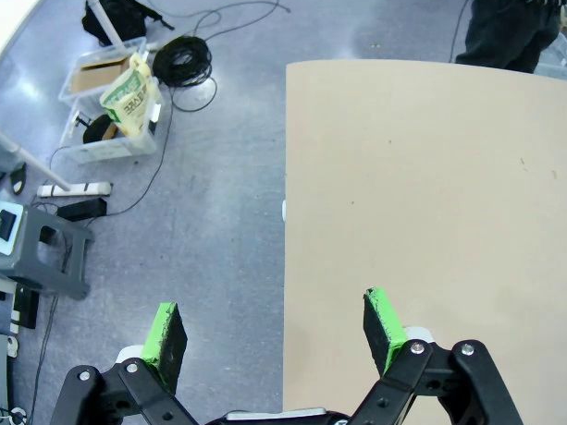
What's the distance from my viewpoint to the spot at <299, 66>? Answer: about 460 millimeters
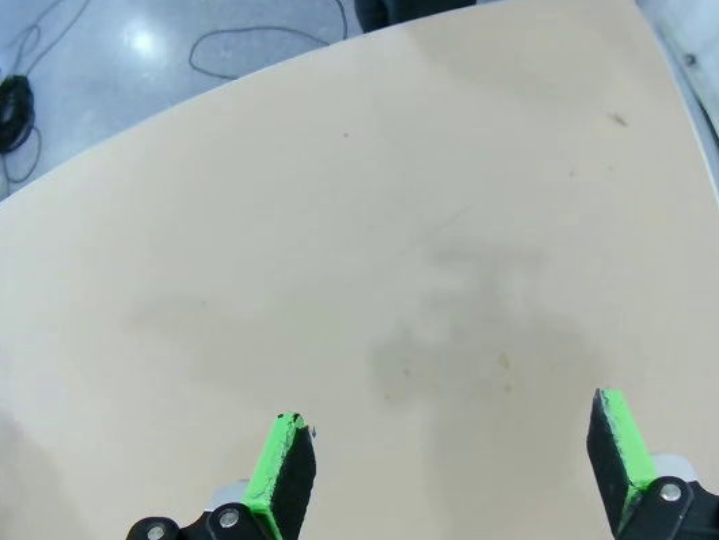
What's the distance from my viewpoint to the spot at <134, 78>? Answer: about 1455 millimeters
